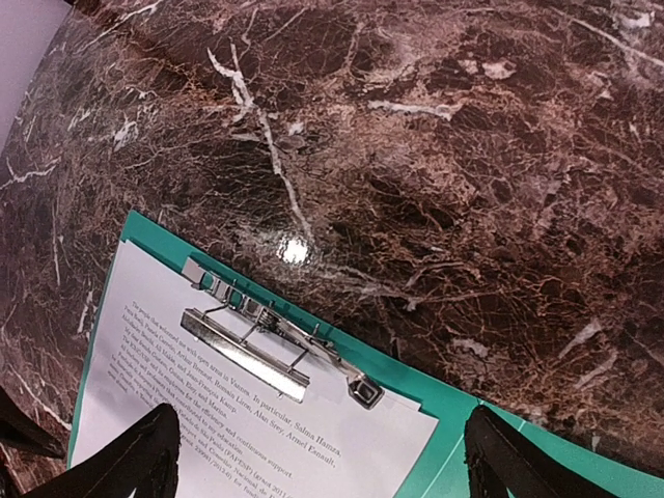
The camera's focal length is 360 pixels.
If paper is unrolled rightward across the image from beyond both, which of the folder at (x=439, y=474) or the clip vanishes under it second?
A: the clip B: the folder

B

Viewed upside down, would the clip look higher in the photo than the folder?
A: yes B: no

B

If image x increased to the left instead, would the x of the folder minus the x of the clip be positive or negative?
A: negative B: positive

A

